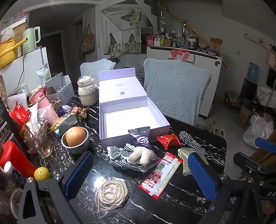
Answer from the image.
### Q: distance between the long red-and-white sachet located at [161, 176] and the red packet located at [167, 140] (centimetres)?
11.6cm

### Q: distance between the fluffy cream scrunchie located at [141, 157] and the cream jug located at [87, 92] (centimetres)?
43.3cm

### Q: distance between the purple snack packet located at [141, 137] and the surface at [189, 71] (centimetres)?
54.6cm

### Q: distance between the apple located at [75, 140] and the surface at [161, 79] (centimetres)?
60.8cm

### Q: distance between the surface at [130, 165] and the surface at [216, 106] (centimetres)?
235.8cm

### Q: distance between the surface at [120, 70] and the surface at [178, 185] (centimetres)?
63.3cm

